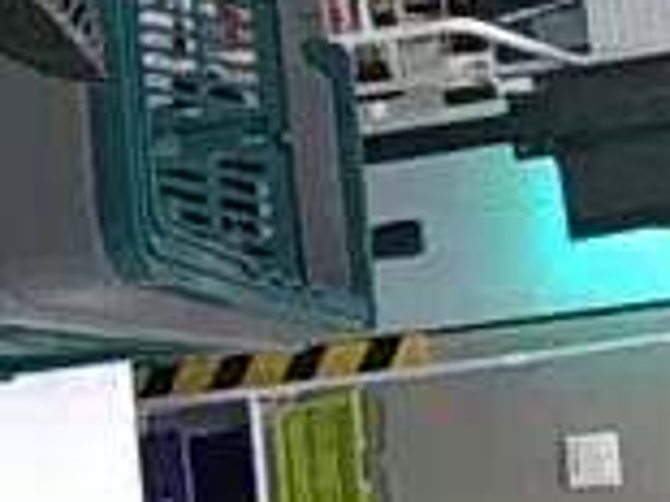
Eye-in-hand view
**Question:** Where along the depth axis is point (529,205), counting from the camera?
**Answer:** 232 centimetres

**Question:** Would you say point (434,387) is behind point (313,326), depth-wise, from the camera's view? (yes/no)
**Answer:** Yes

**Question:** closest to cam between point (503,387) and point (41,378)?
**Answer:** Point (41,378)

**Question:** How far off is point (486,404) from whoever took this picture?
**Answer:** 224 centimetres

**Question:** How far off is point (41,378) from point (313,326)?
**Answer:** 29 centimetres

